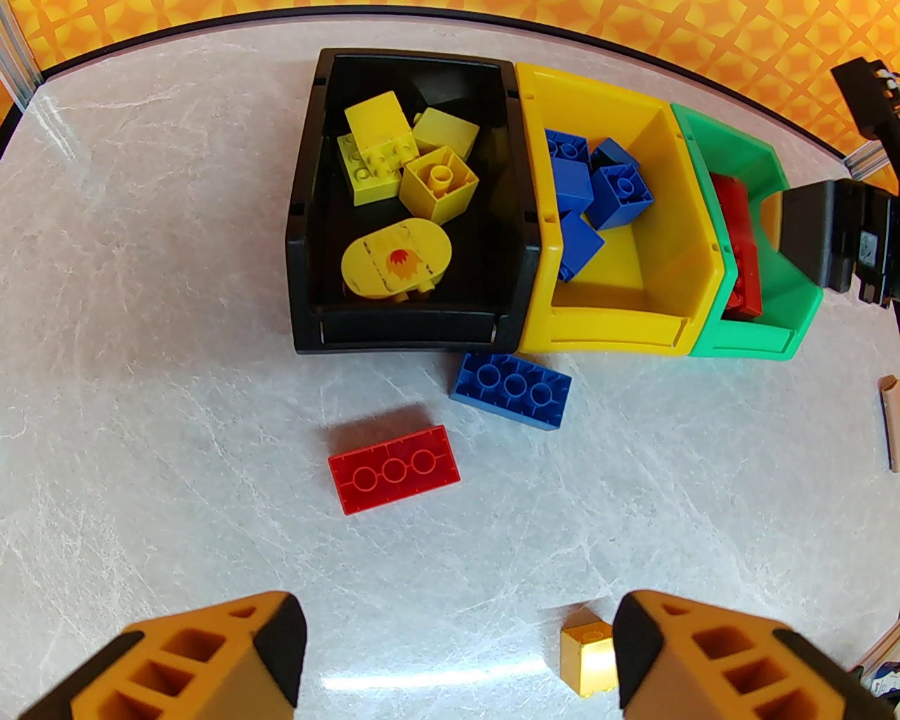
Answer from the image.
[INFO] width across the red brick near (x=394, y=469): 0.031 m
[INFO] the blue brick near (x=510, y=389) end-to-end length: 0.065 m
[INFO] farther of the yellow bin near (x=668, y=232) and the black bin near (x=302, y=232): the yellow bin
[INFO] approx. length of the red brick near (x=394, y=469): 0.065 m
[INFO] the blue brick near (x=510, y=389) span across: 0.034 m
